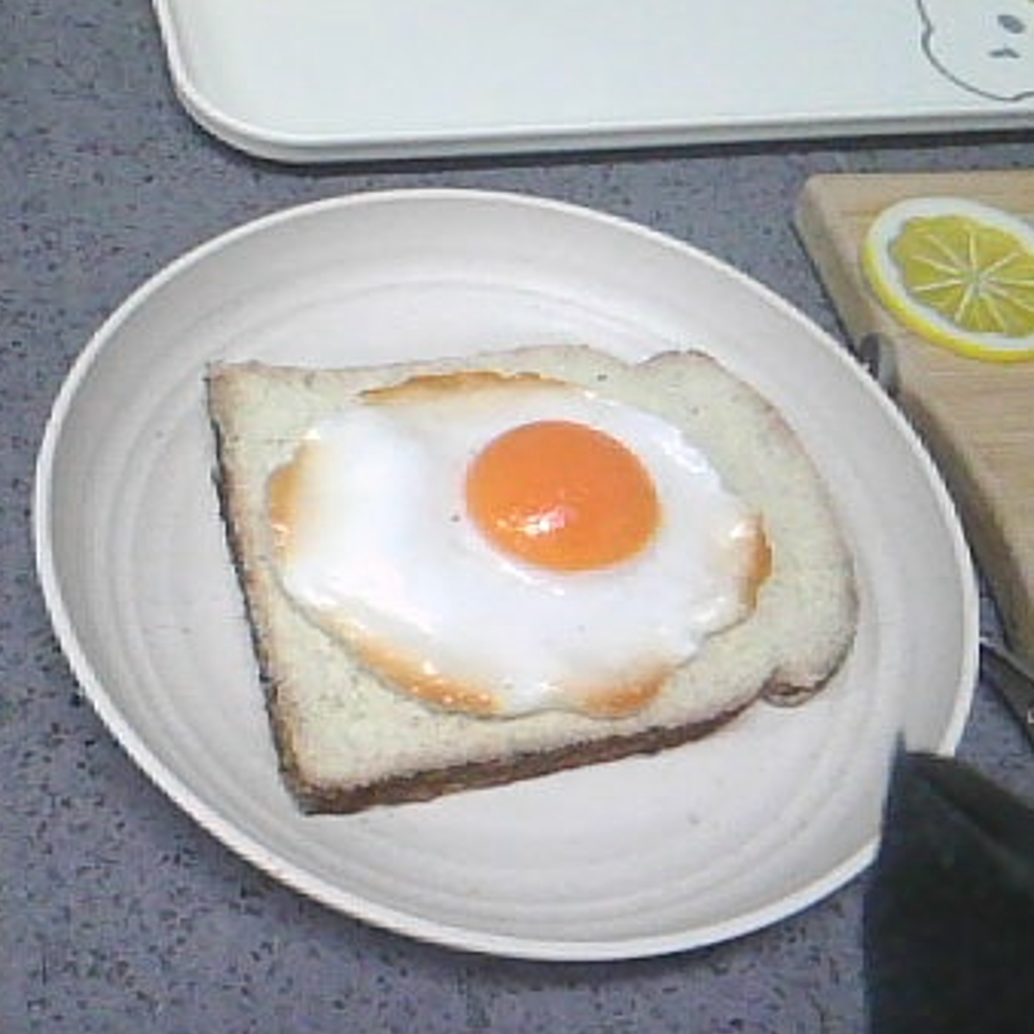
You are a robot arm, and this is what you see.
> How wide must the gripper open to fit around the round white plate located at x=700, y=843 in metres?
Maybe 0.195m.
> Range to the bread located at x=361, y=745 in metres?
I'd say 0.283m.
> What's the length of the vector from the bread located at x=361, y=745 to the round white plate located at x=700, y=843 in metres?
I get 0.071m.
